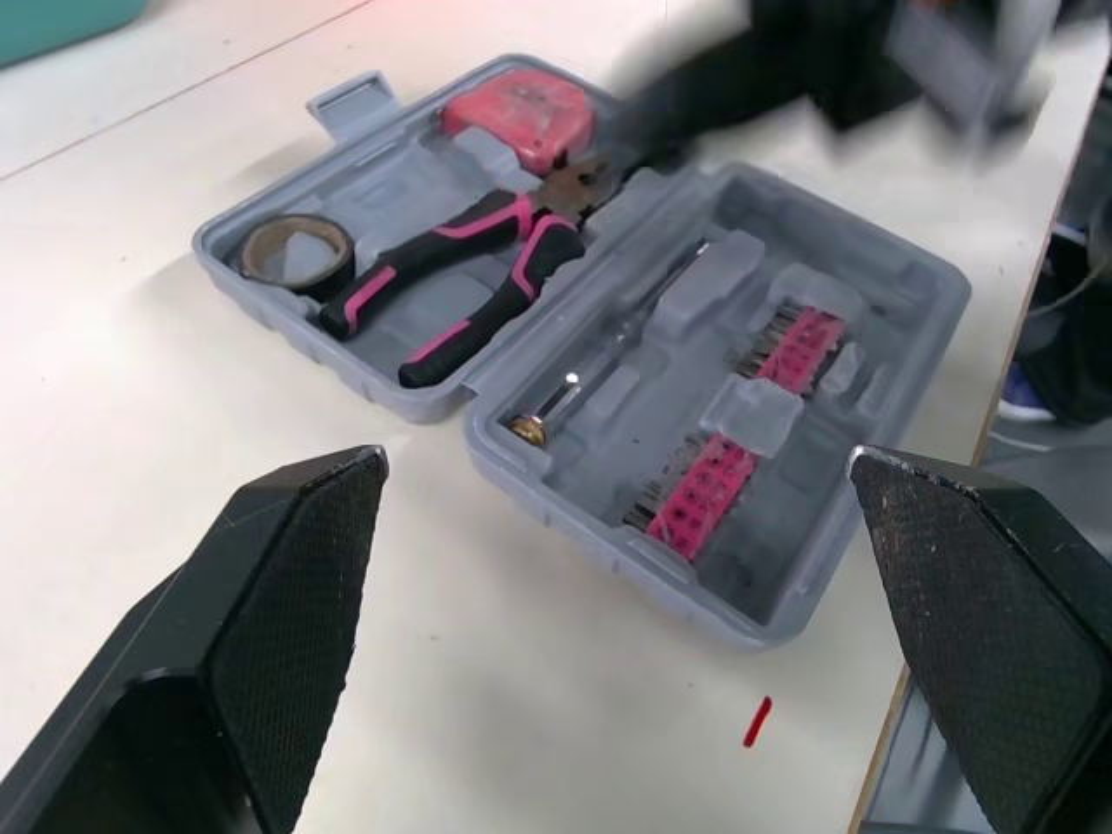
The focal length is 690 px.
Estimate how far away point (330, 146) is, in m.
0.316
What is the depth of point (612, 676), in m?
0.197
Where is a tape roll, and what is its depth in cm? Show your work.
Position in the image: (299, 252)
Edge pixels: (246, 235), (352, 269)
Span in pixels = sqrt((352 - 246)**2 + (269 - 235)**2) = 111 px
Actual span ~ 4.3 cm
Depth = focal length * actual span / span in pixels = 690 * 4.3 / 111 = 26.7 cm
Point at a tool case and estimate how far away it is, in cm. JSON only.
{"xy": [395, 174], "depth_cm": 29.8}
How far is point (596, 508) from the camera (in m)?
0.219
